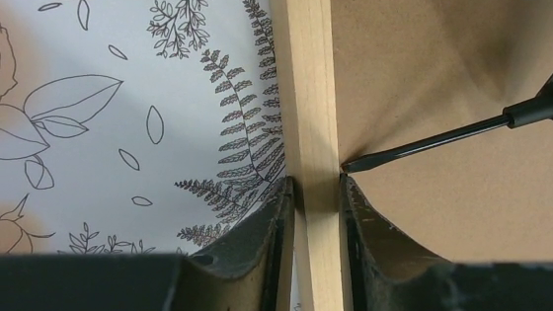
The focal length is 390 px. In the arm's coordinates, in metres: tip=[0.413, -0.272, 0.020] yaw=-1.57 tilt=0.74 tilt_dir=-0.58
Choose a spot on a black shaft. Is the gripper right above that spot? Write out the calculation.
Black shaft: at (367, 162)
Spot straight below the gripper: (316, 187)
Error right in the image ≈ 0.023 m
Error up in the image ≈ 0.006 m
Image right, in the arm's axes = (cos(yaw), sin(yaw)) = (cos(-1.57), sin(-1.57)) = (0.001, -1.000)
Image up, in the arm's axes = (-sin(yaw), cos(yaw)) = (1.000, 0.001)
Move = error right × image right + error up × image up = 0.023 × (0.001, -1.000) + 0.006 × (1.000, 0.001) = (0.006, -0.023) m
Target = tip + move = (0.413, -0.272) + (0.006, -0.023) = (0.419, -0.295) m
Distance to move = √(0.006² + (-0.023)²) = 0.024 m
Lined up (within 0.02 m)? 0.024 ≥ 0.02, so no
